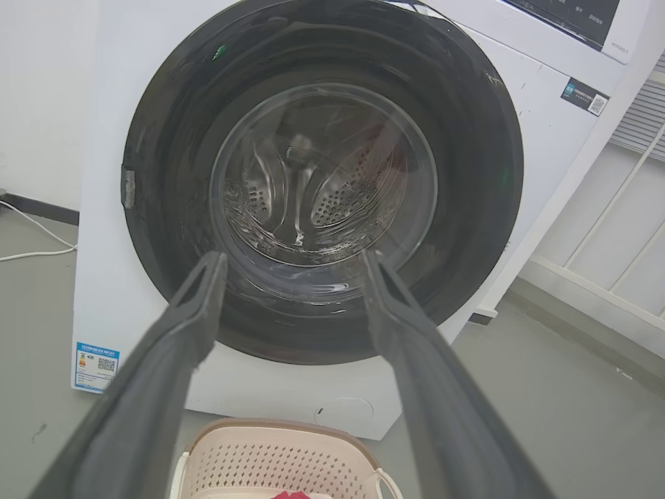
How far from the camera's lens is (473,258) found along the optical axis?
48.3 centimetres

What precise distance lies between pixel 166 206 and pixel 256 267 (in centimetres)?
16.7

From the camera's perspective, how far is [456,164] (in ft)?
1.405

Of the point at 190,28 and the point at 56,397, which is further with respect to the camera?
the point at 56,397

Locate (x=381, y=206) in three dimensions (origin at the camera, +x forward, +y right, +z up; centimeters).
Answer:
(52.0, 7.2, 6.4)

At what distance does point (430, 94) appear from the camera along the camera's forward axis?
38.3cm

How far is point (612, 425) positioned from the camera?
111.5 centimetres

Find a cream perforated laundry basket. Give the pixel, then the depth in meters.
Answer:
(246, 450), 0.538 meters

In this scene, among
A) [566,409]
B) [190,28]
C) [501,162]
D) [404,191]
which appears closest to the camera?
[190,28]

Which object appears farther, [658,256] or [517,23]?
[658,256]

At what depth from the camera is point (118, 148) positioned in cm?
37.6

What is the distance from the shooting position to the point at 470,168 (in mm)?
427

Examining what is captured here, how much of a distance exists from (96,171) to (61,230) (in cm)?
77.2

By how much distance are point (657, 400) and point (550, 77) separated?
1559 millimetres

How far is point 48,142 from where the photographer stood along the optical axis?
87.3cm

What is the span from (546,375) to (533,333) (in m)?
0.282

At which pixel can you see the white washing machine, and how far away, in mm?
(108, 291), 472 mm

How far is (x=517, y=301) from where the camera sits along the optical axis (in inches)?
67.56

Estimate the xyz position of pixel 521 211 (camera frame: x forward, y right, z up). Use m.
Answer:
(0.501, 0.264, 0.054)
